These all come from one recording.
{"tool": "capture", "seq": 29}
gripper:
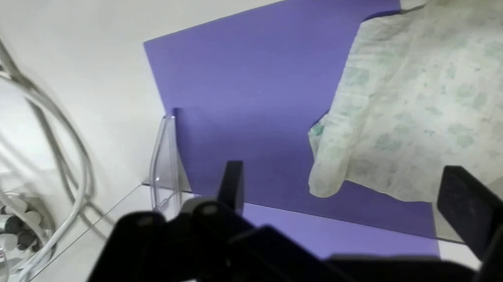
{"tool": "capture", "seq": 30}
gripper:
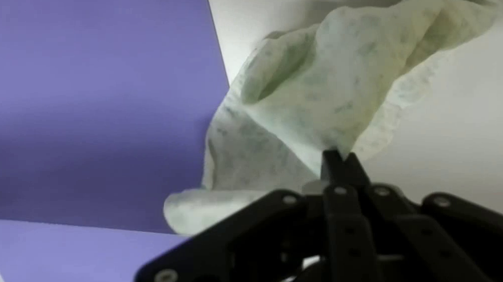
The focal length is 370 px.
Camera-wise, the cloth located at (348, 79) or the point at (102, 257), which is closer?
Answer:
cloth located at (348, 79)
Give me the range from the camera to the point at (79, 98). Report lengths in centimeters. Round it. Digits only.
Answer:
30
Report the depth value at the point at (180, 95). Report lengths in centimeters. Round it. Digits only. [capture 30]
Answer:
30
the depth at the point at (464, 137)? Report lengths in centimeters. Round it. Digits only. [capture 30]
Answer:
31
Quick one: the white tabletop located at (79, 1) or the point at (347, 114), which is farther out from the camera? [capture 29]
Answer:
white tabletop located at (79, 1)
